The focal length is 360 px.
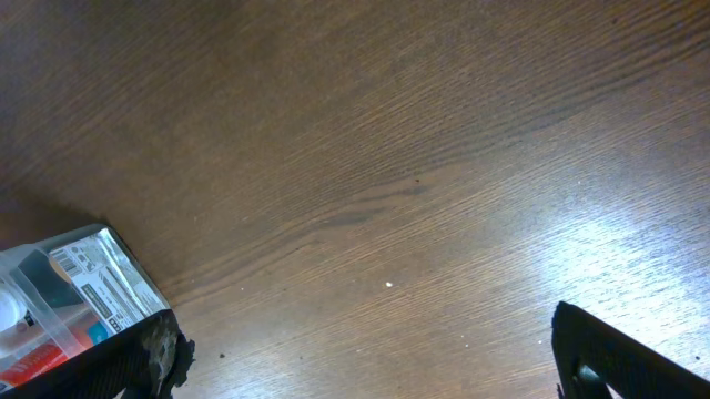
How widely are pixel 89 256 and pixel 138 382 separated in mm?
279

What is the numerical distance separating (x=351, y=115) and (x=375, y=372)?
0.756 feet

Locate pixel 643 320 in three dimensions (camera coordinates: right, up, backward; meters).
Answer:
(0.230, -0.097, -0.281)

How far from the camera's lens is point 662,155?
0.813ft

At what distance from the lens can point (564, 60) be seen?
24.0 centimetres

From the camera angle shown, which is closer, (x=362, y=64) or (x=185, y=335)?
(x=185, y=335)

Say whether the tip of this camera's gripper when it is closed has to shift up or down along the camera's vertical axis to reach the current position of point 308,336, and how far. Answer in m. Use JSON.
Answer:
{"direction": "down", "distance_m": 0.091}

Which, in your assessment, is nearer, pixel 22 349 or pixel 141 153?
pixel 22 349

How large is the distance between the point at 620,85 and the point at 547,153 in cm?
6.2

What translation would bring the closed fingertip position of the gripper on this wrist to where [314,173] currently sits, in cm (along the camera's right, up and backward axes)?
(-2.9, 5.5, -19.1)

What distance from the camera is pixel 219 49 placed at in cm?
27.0

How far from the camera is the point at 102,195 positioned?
1.044ft

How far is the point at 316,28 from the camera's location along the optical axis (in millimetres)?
257

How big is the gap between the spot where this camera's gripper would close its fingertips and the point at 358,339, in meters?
0.244

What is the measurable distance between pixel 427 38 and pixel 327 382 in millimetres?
309

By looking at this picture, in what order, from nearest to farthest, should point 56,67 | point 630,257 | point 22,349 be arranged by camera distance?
point 22,349, point 630,257, point 56,67

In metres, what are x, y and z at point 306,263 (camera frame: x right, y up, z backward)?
(-0.038, -0.055, -0.308)

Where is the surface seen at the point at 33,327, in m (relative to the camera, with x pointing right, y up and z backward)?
(-0.216, -0.088, -0.242)

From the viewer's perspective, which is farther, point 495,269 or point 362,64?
point 495,269

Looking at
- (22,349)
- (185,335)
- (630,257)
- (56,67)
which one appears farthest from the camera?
(56,67)

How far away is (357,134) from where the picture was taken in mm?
273

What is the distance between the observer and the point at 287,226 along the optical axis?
0.987 feet

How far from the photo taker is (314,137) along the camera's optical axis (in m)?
0.278

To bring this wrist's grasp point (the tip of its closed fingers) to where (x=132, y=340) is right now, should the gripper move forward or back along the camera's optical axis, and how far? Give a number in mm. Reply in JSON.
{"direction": "back", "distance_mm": 21}

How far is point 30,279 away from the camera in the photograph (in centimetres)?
24.3

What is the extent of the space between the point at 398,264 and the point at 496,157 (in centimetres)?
11.3

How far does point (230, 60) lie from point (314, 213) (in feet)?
0.440
